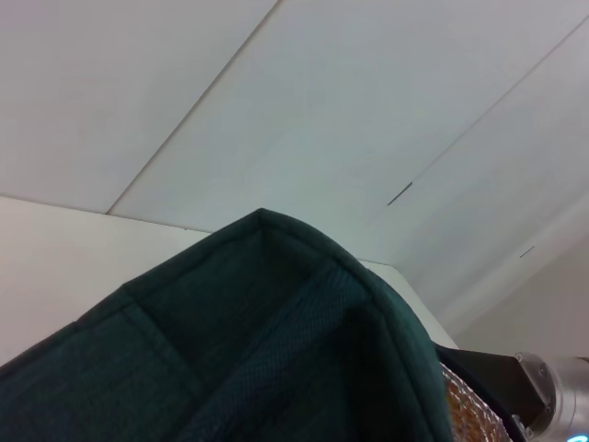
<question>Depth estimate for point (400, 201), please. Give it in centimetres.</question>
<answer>75.2</answer>
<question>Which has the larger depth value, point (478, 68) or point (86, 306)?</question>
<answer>point (478, 68)</answer>
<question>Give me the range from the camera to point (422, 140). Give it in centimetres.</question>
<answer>64.4</answer>
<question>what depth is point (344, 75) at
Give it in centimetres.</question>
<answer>47.9</answer>
